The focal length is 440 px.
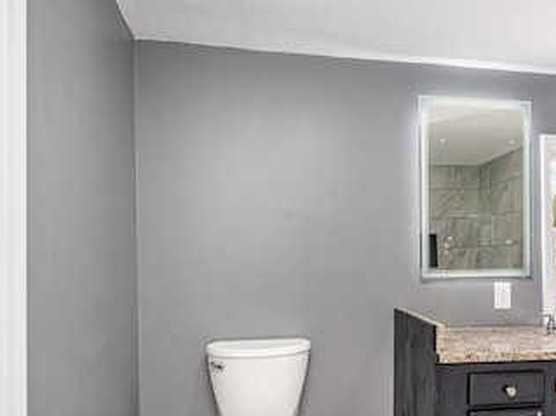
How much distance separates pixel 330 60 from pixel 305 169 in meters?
0.59

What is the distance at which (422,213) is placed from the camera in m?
2.30

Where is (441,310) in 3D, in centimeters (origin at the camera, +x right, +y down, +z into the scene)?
(90, 56, 225)

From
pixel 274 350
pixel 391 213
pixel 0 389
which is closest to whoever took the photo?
pixel 0 389

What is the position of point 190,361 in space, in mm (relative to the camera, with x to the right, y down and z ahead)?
(-418, 769, 2177)

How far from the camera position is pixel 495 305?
2257mm

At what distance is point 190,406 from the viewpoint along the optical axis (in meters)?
2.15

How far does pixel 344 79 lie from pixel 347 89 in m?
0.06

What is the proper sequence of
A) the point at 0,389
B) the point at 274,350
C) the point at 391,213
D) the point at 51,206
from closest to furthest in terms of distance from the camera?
the point at 0,389 → the point at 51,206 → the point at 274,350 → the point at 391,213

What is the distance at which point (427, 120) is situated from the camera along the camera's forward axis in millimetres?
2391

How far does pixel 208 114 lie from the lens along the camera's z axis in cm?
235

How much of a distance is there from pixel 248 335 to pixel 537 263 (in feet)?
5.39

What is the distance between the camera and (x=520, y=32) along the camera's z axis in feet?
6.87

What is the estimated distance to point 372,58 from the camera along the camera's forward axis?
241 cm

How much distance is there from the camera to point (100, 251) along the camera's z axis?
1.72 meters

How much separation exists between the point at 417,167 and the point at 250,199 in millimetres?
901

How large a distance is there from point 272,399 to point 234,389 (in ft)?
0.59

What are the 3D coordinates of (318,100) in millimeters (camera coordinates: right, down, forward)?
(229, -537, 2382)

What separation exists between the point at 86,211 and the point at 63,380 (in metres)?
0.56

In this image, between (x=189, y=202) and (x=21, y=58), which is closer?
(x=21, y=58)

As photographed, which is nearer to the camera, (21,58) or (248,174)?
(21,58)

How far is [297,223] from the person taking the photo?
2.29 metres
